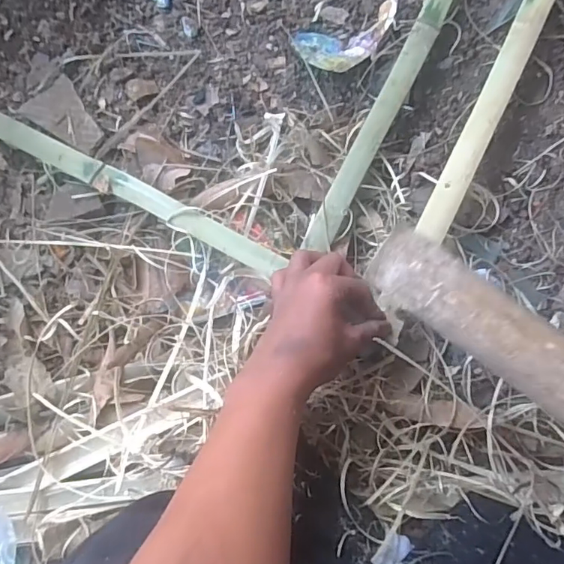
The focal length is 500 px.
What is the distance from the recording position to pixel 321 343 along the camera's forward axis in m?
0.354

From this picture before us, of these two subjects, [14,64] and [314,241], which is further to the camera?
[14,64]

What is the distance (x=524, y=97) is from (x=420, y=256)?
11.97 inches

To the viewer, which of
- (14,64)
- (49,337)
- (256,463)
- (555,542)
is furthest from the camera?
(14,64)

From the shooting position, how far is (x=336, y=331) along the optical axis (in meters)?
0.366

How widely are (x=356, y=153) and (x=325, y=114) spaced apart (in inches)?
2.09

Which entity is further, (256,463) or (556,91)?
(556,91)

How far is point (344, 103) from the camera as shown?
1.681 ft

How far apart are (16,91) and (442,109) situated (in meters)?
0.444

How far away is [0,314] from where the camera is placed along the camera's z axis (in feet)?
1.595

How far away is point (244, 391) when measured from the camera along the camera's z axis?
0.332 m

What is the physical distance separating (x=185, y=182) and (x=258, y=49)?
0.166 metres

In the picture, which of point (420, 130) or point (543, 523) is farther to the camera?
point (420, 130)

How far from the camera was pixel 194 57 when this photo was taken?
529 millimetres

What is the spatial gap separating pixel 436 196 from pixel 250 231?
0.582 feet

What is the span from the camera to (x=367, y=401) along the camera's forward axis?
435 millimetres

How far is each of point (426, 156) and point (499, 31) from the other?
5.94 inches

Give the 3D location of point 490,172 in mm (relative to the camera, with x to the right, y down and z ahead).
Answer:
(205, -108, 488)

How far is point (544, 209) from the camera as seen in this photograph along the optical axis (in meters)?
0.474

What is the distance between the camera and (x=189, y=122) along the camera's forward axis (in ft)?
1.679

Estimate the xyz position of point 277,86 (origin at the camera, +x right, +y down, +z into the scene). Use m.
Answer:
(-0.004, -0.204, 0.518)

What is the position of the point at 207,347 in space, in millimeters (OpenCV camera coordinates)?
(-65, 57, 441)

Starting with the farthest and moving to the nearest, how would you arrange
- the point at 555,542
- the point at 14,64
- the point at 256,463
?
the point at 14,64, the point at 555,542, the point at 256,463
